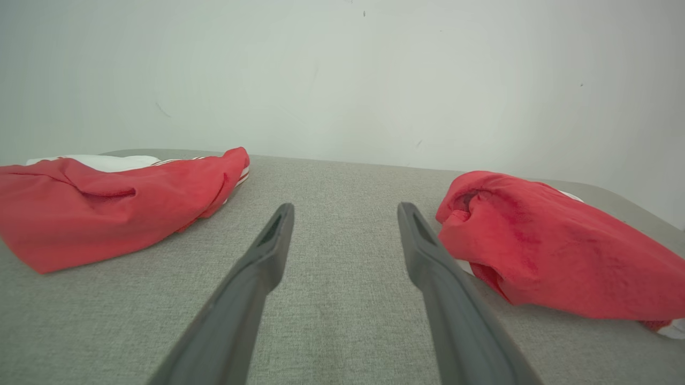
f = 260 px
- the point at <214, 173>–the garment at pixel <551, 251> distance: 300 mm
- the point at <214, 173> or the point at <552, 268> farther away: The point at <214, 173>
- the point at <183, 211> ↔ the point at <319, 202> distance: 134 mm
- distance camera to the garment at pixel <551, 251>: 194 mm
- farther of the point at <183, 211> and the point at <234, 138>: The point at <234, 138>
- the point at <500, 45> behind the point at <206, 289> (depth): 347 mm
